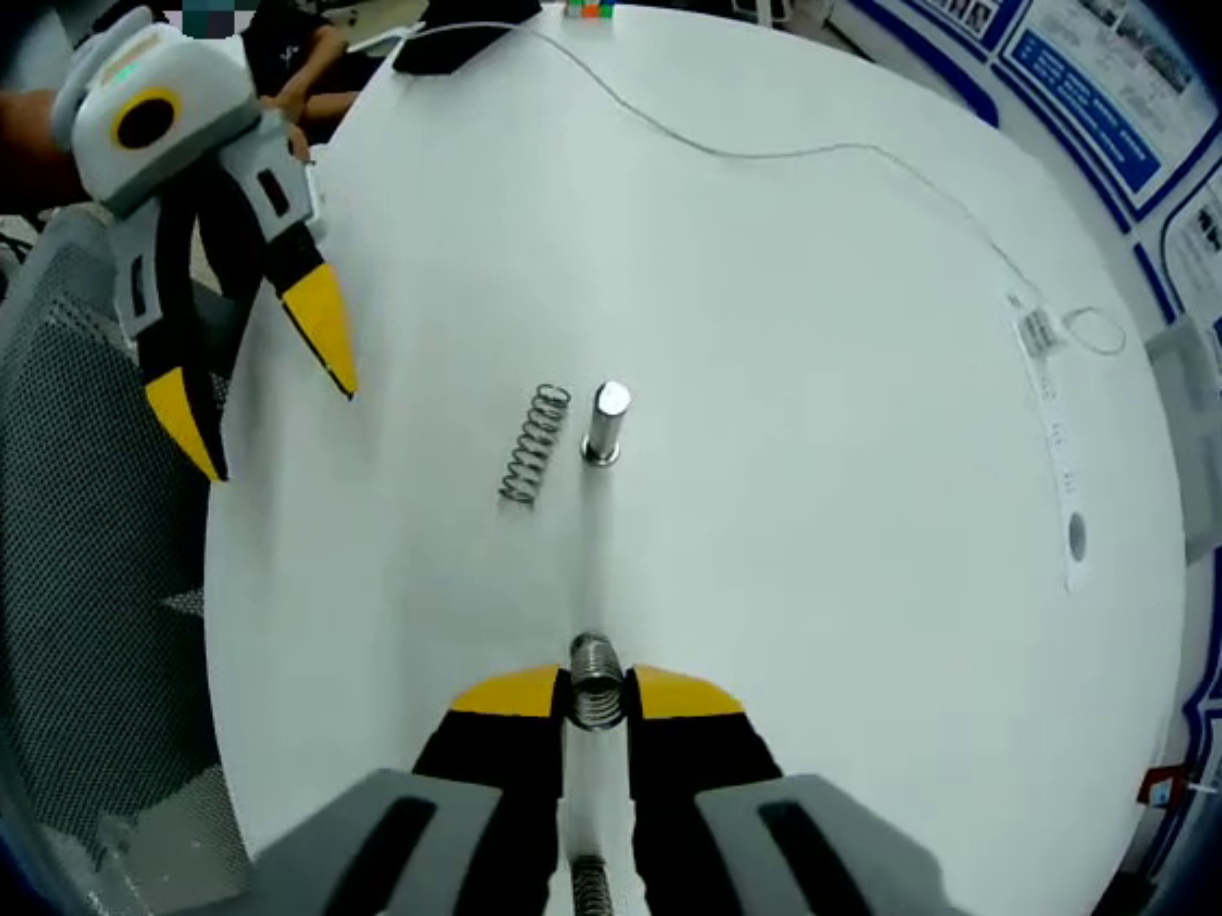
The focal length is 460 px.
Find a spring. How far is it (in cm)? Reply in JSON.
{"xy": [526, 469], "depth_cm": 19.4}
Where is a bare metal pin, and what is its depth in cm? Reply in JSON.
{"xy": [613, 396], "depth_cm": 14.6}
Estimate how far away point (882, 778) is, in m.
0.161
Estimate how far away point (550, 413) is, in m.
0.198
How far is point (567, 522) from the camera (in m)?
0.191
